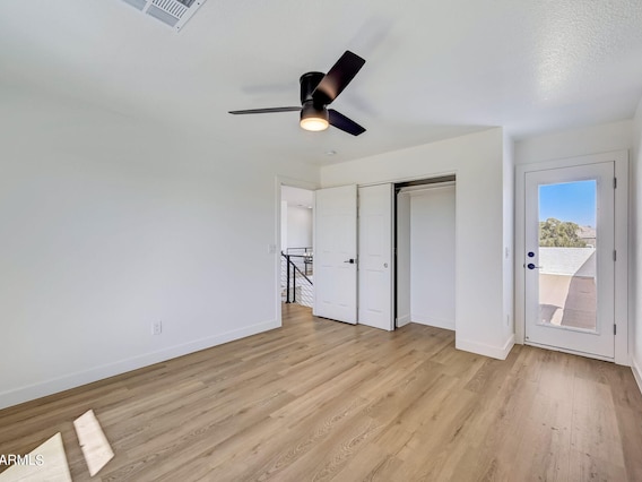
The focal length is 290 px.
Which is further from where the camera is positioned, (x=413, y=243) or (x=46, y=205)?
(x=413, y=243)

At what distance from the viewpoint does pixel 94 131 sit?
276 centimetres

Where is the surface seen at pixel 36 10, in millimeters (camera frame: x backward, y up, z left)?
(-1598, 1240, 1530)

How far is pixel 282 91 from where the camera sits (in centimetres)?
240

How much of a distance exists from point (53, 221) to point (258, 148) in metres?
2.28

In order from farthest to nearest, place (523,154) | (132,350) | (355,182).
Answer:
(355,182) > (523,154) > (132,350)

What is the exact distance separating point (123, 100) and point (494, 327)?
4288mm

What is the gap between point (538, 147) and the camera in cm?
349

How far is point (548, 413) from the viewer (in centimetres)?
220

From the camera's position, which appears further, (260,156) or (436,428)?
(260,156)

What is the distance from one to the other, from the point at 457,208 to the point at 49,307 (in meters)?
4.15

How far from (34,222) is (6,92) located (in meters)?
1.03

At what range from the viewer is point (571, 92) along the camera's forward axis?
7.91 feet

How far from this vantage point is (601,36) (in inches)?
69.0

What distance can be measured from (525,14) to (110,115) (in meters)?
3.39

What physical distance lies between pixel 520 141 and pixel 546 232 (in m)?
1.15

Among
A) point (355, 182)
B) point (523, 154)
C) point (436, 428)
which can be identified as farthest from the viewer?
point (355, 182)

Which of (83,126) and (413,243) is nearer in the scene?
(83,126)

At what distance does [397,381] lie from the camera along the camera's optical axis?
270 cm

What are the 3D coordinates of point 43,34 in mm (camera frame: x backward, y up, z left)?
(-1775, 1235, 1659)

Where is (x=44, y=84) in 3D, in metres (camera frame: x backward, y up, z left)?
(-2.33, 1.23, 2.17)

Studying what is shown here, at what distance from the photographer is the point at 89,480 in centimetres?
162

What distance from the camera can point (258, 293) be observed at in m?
4.09
